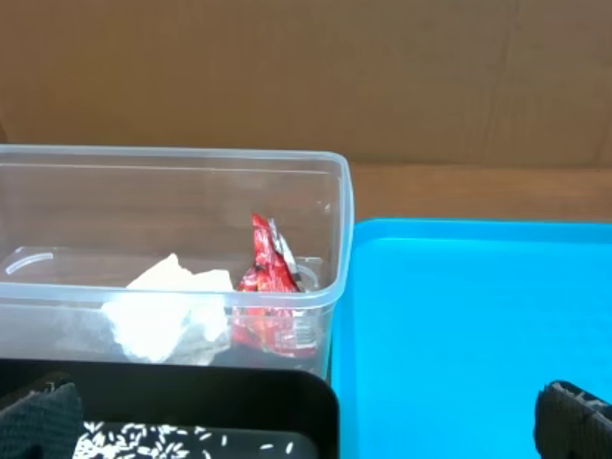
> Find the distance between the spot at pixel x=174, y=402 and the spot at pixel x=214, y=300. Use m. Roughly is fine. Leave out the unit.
0.08
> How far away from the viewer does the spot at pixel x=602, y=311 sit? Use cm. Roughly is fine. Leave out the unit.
36
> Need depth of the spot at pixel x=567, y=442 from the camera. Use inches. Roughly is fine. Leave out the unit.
3
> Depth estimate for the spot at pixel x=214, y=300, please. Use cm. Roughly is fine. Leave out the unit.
24
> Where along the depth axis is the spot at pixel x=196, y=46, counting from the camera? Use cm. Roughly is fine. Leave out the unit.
57
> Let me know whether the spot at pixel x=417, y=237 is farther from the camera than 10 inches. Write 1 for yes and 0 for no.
1
